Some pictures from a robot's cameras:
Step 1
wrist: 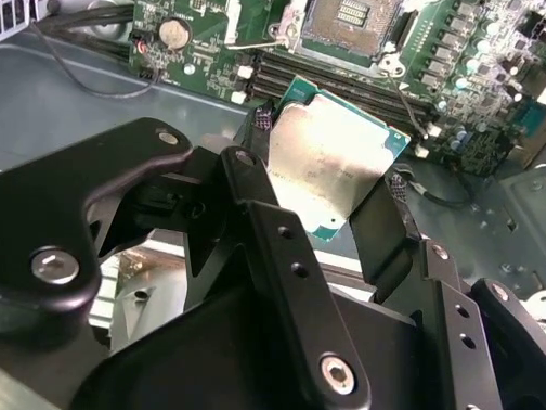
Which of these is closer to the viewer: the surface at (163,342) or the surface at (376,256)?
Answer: surface at (163,342)
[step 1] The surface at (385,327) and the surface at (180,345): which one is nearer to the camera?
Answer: surface at (180,345)
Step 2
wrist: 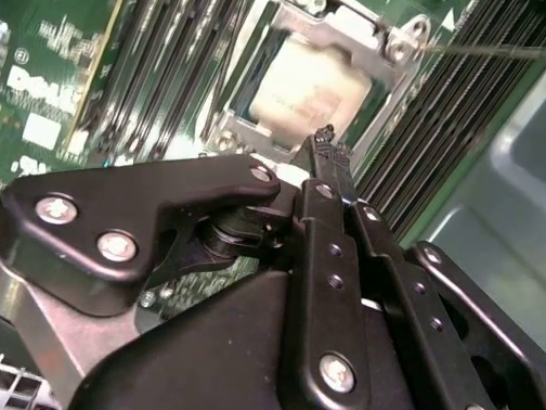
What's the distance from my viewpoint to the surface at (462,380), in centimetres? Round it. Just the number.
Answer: 8
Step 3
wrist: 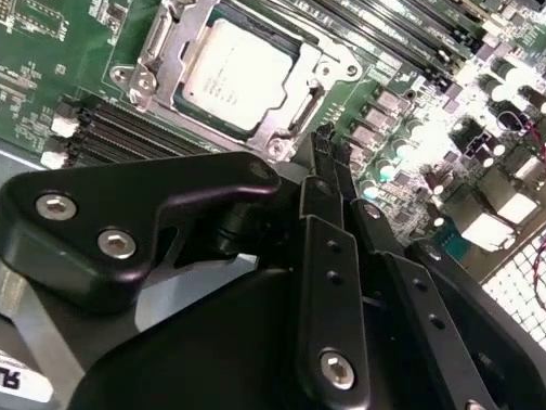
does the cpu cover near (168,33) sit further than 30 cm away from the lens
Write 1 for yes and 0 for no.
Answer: 0
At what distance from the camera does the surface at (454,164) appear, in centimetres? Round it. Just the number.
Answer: 23
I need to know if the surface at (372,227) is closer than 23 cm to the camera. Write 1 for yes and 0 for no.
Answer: 1
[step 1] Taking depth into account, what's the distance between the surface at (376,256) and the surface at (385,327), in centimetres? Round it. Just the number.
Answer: 5
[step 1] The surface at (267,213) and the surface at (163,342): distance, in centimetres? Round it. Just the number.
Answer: 4
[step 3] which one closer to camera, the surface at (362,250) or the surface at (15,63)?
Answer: surface at (362,250)
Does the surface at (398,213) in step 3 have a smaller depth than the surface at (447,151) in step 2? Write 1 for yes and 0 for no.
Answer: 0
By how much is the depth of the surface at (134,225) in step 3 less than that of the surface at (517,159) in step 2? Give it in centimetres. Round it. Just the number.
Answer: 11
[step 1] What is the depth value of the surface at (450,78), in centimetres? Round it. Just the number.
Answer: 31
